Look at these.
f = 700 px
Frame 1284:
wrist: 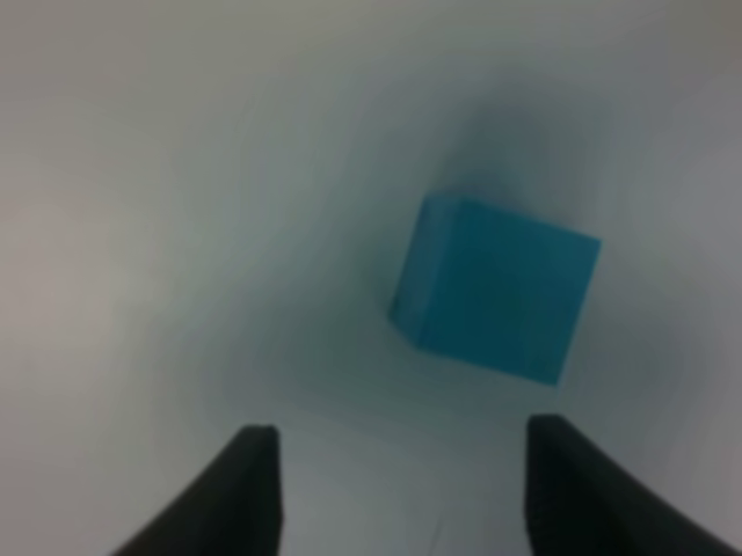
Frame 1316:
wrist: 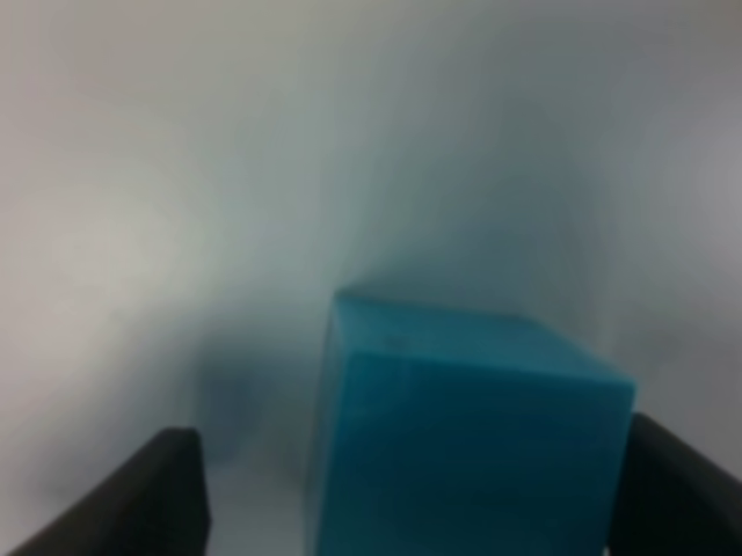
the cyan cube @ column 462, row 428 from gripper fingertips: 0.03 meters
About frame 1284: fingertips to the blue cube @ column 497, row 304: right by 0.03 meters; up by 0.00 meters; forward by 0.06 meters
